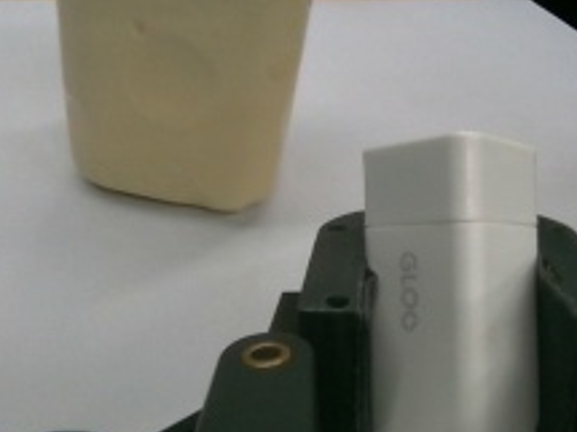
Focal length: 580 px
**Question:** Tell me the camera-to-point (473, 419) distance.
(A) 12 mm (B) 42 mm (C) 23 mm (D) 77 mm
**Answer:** D

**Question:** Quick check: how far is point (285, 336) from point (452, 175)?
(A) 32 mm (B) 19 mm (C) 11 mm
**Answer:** A

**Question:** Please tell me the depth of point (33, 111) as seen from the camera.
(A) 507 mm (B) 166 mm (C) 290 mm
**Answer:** C

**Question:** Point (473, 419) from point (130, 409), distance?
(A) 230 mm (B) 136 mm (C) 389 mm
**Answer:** B

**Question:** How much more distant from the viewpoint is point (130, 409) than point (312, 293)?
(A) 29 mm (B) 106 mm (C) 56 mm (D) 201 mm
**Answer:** B

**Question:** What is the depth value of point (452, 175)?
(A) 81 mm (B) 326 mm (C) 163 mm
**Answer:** A

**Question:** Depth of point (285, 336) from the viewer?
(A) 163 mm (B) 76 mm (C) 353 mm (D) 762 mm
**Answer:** B

